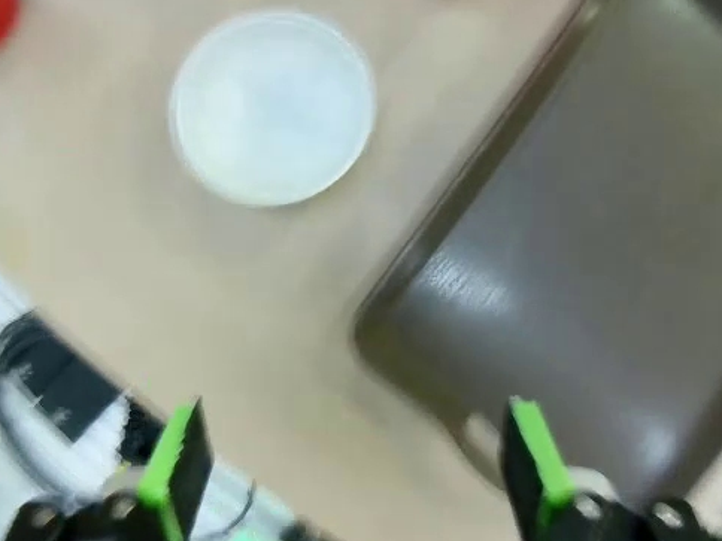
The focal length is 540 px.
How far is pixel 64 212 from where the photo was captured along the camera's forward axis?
347 mm

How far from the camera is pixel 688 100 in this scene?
0.329 m

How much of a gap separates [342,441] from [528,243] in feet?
0.592

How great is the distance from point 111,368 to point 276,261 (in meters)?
0.146

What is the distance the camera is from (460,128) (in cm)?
33.7

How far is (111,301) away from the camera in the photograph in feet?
1.151

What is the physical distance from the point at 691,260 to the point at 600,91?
0.443 feet

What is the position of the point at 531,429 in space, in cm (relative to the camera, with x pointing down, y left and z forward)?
(3.7, -4.0, 11.8)

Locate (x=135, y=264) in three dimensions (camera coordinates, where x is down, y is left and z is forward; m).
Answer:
(-0.004, 0.154, 0.348)

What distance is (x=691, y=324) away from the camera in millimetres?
340

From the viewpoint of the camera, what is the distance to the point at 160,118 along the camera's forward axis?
0.340 m

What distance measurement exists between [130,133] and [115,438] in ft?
1.099

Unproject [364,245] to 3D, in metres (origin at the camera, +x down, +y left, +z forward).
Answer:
(-0.016, -0.002, 0.344)

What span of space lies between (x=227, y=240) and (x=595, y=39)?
287 mm

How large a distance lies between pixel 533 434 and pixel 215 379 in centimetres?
27.6

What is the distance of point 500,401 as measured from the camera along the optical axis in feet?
1.141

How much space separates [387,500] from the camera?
0.358 meters

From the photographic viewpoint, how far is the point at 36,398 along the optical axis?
495mm
